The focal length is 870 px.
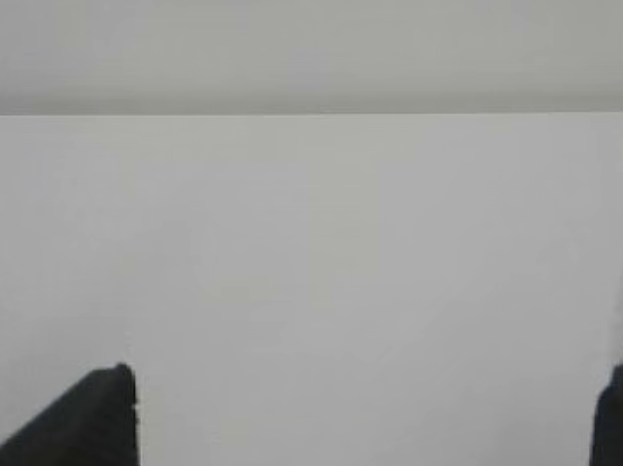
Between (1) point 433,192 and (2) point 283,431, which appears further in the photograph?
(1) point 433,192

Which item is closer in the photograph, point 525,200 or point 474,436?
point 474,436

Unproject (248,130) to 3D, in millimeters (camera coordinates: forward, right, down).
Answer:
(528, -38, -62)

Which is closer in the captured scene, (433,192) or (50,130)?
(433,192)

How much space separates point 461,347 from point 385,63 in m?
0.218

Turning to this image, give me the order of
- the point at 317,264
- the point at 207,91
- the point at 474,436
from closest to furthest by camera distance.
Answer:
the point at 474,436
the point at 317,264
the point at 207,91

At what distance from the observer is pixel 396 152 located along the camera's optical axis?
1.526ft

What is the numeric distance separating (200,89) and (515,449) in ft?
1.132

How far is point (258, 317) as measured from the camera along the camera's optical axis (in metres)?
0.373

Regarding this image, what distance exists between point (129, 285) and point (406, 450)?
7.05 inches

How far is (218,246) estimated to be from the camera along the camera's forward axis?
1.404ft

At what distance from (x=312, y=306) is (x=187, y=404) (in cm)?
6.6

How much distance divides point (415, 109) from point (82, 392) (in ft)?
1.361

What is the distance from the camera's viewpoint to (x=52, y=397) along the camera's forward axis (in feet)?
1.185

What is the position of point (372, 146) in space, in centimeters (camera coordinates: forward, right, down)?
(47.5, 3.4, -4.7)

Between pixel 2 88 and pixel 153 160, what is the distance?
15.9cm

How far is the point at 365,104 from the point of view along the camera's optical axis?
51.5 centimetres

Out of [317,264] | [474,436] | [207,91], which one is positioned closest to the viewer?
[474,436]

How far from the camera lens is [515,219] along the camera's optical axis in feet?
1.267

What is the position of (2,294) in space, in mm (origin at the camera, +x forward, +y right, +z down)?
(437, -149, 30)

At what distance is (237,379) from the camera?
0.343 m

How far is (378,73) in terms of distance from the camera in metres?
0.500

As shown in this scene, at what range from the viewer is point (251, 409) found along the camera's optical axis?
1.074 ft
